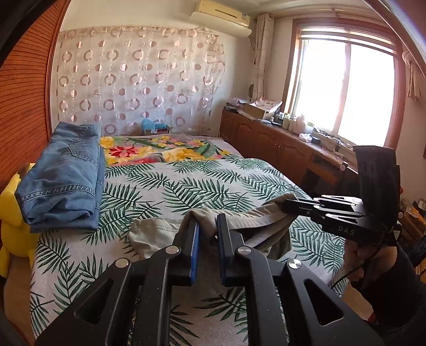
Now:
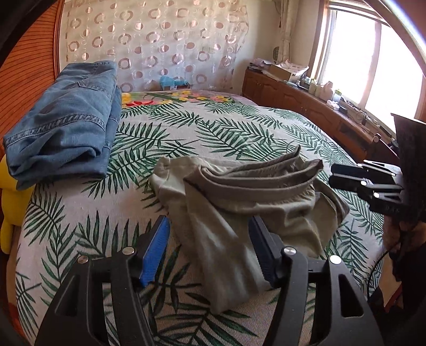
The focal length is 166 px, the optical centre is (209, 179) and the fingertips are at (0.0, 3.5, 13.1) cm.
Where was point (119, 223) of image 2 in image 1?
[109, 262]
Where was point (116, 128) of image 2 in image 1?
[102, 189]
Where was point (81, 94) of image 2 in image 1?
[75, 165]
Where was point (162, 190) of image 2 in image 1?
[135, 243]
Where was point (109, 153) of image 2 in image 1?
[99, 211]
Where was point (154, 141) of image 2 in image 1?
[131, 203]
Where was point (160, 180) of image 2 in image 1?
[134, 236]
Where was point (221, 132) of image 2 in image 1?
[182, 193]
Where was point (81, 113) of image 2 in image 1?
[77, 184]
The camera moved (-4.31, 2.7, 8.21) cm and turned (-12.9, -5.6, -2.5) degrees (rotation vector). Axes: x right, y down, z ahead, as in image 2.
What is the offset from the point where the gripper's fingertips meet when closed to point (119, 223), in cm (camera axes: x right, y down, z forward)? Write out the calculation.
In image 1: (109, 262)
Lens distortion: too large to triangulate
Depth by eye ≈ 13.7 cm
Right of the camera ≈ -8.6 cm
Down from the camera ≈ 4.2 cm
Offset = (right, down, depth) − fingertips = (-8.6, 4.2, 13.7) − (0.0, 3.5, 13.1) = (-8.6, 0.7, 0.6) cm
Would the fingertips close on that exact spot? no
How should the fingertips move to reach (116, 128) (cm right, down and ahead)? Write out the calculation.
In image 1: (102, 189)
Lens distortion: too large to triangulate
Depth by eye ≈ 22.2 cm
Right of the camera ≈ -14.6 cm
Down from the camera ≈ -8.1 cm
Offset = (right, down, depth) − fingertips = (-14.6, -8.1, 22.2) − (0.0, 3.5, 13.1) = (-14.6, -11.6, 9.1) cm
Would the fingertips close on that exact spot? no
